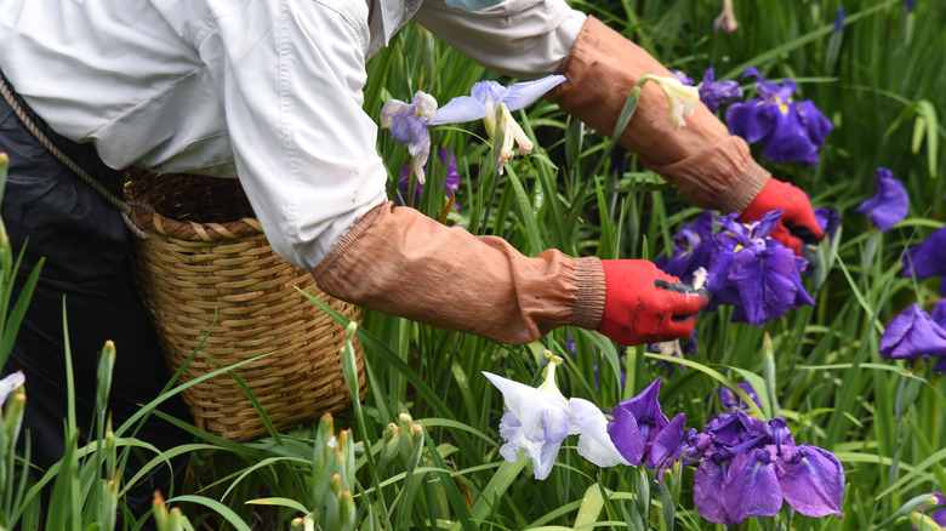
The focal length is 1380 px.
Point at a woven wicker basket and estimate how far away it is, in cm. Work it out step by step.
Pixel: (234, 307)
Edge pixels: (142, 171), (305, 421)
Span in the image = sqrt((305 - 142)**2 + (421 - 171)**2) = 298 px
Actual span ~ 32.9 cm
Distance from the camera = focal length * actual span / span in the image = 1380 * 32.9 / 298 = 152.4 cm
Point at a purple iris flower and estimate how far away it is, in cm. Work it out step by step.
Pixel: (763, 472)
Edge pixels: (700, 463), (843, 483)
Span in the image = sqrt((843 - 700)**2 + (483 - 463)**2) = 144 px
Actual span ~ 13.2 cm
Distance from the camera = focal length * actual span / span in the image = 1380 * 13.2 / 144 = 126.5 cm
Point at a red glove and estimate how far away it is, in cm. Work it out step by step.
Pixel: (647, 303)
Edge pixels: (605, 293), (695, 315)
Span in the image = sqrt((695 - 605)**2 + (315 - 293)**2) = 93 px
Actual span ~ 9.5 cm
Distance from the camera = focal length * actual span / span in the image = 1380 * 9.5 / 93 = 141.0 cm
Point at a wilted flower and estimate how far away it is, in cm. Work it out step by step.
Pixel: (551, 423)
Edge pixels: (483, 374), (626, 462)
Span in the image = sqrt((626 - 483)**2 + (462 - 374)**2) = 168 px
Actual span ~ 14.9 cm
Distance from the camera = focal length * actual span / span in the image = 1380 * 14.9 / 168 = 122.4 cm
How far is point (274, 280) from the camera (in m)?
1.504
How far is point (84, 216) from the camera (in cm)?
143.1
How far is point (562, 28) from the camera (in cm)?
167.0
